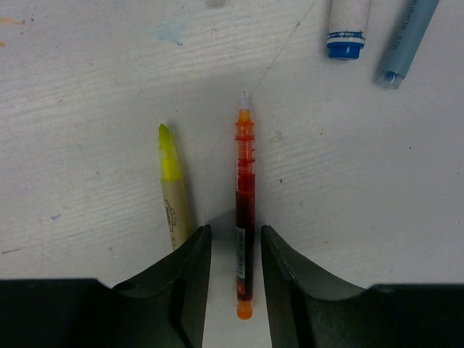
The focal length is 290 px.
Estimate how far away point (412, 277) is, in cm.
16.8
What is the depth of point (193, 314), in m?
0.09
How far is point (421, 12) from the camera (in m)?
0.12
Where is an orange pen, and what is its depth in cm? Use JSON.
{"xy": [245, 210], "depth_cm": 14.1}
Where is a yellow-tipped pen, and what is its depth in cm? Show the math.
Position in the image: (172, 185)
Edge pixels: (162, 187), (184, 183)
Size in the image = sqrt((184 - 162)**2 + (187 - 183)**2) = 22 px
True size ~ 1.1 cm
Distance from the camera = focal length * true size / size in the image = 290 * 1.1 / 22 = 14.5 cm
